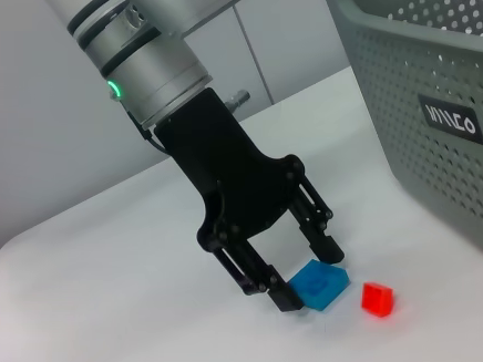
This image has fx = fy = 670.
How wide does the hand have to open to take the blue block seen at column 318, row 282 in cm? 3.3
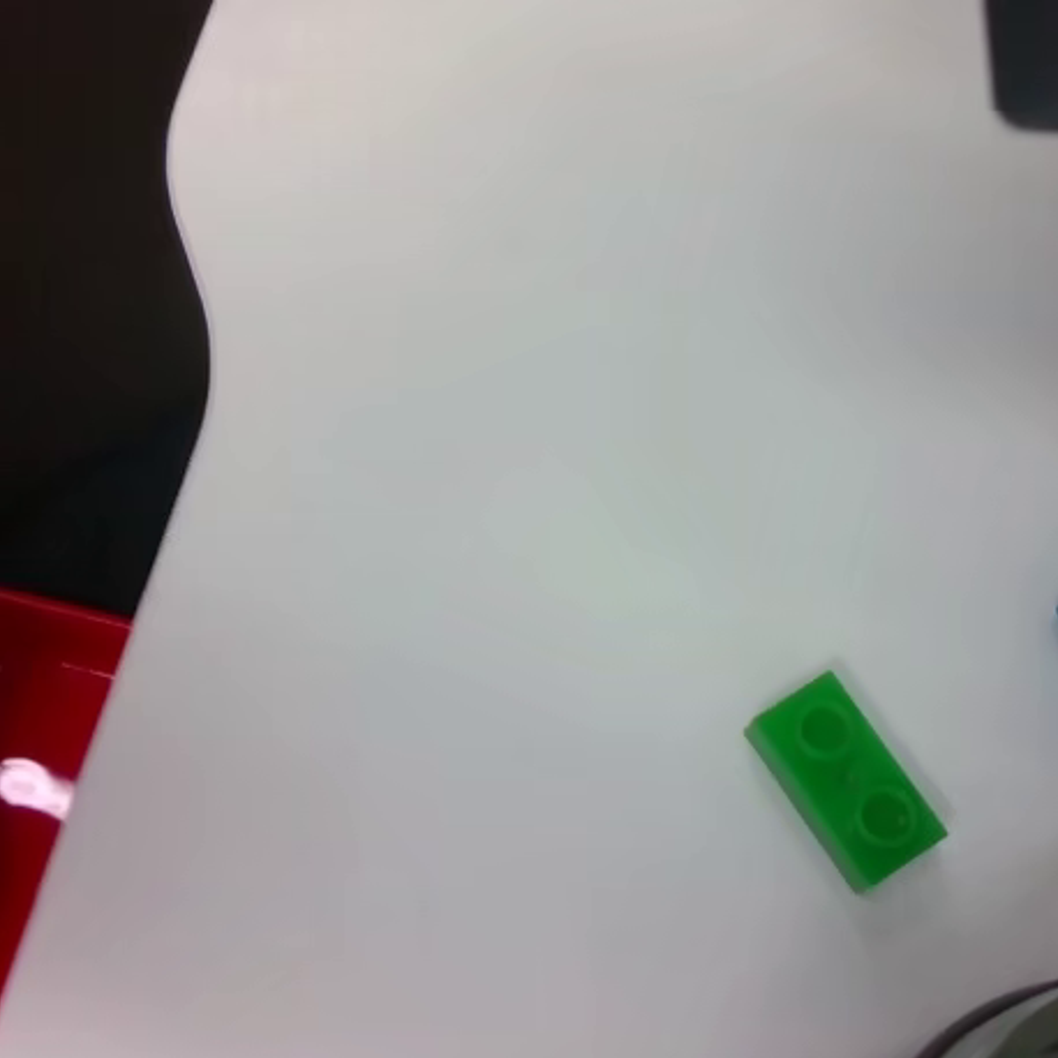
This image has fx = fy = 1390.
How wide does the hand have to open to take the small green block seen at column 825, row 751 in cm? 1.8
